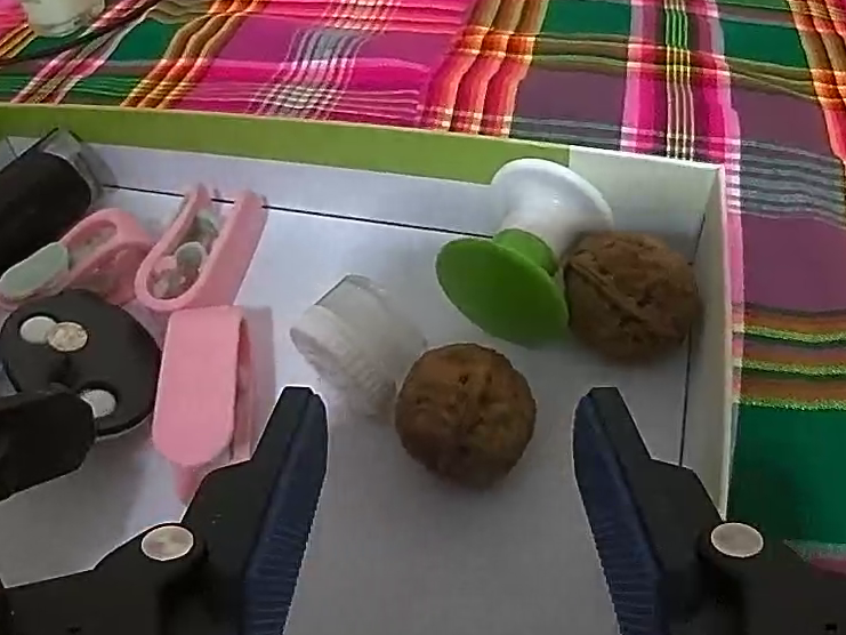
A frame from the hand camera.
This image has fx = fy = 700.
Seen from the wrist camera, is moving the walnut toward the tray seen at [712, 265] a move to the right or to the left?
right

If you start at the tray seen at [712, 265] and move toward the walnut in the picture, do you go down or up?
down

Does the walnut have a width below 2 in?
yep

